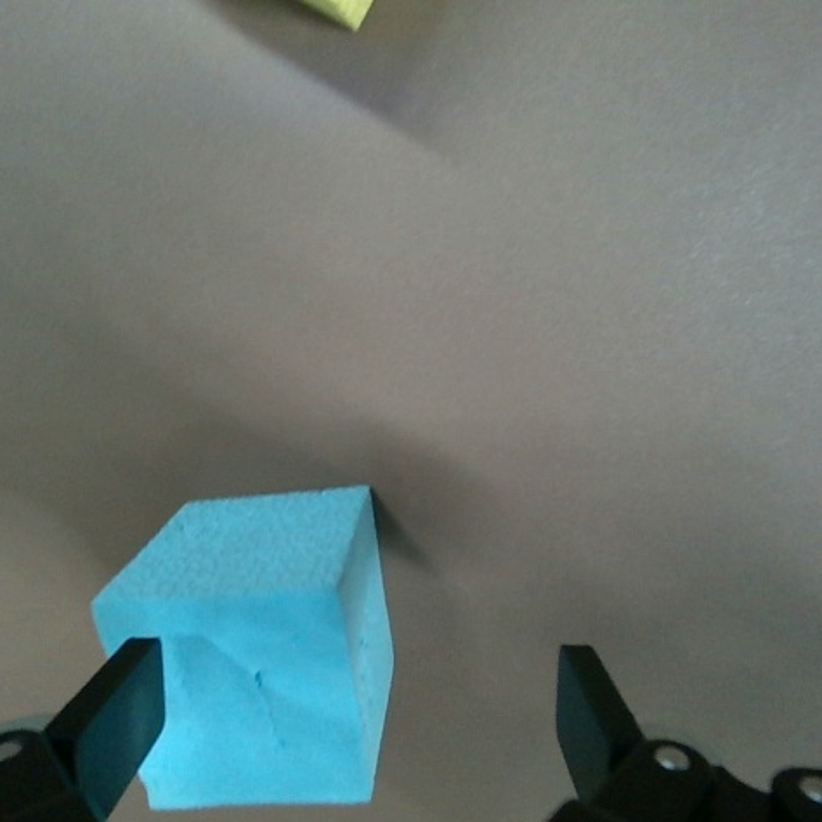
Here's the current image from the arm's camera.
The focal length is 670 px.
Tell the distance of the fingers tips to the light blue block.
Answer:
1.5 inches
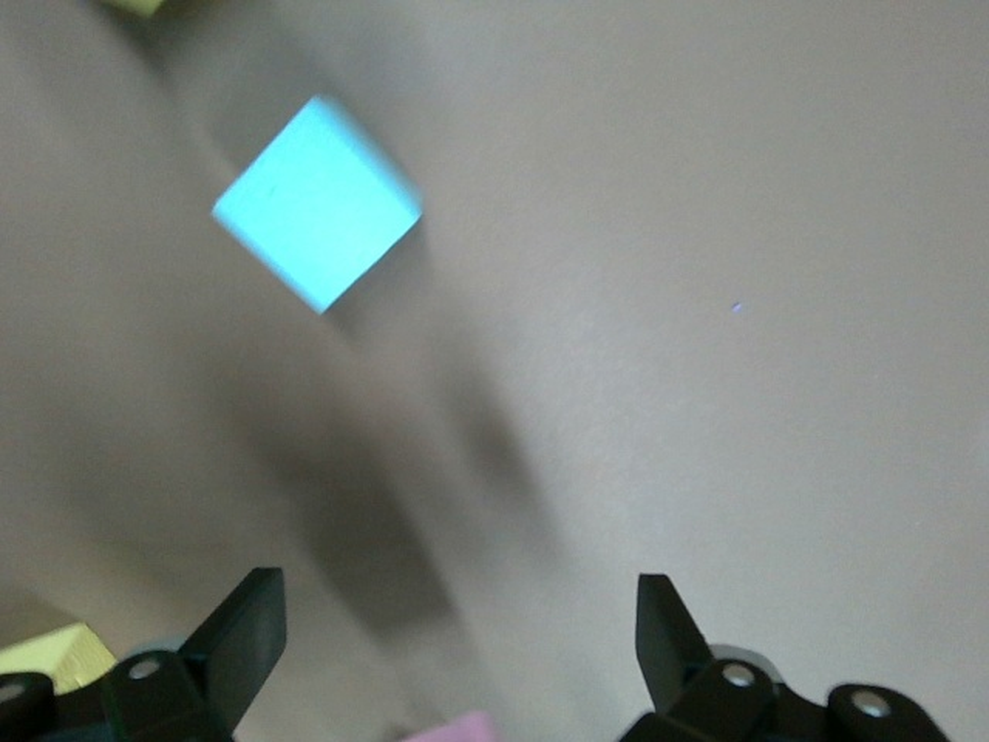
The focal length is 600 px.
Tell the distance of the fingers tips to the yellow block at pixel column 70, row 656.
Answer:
13.5 inches
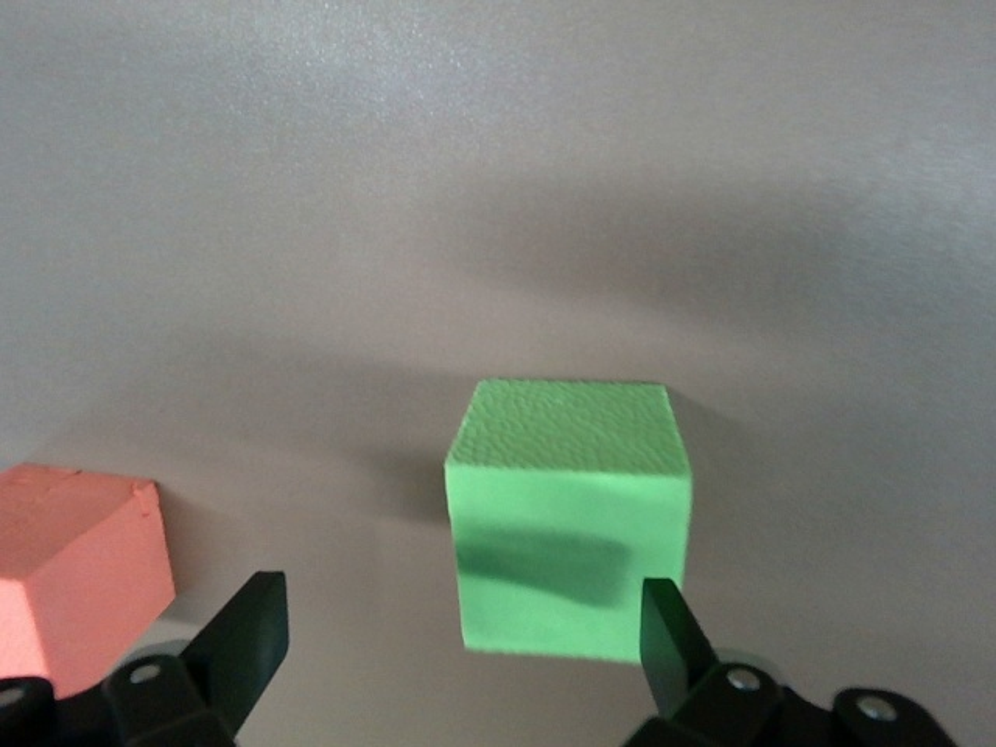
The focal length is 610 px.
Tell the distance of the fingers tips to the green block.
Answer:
2.0 inches
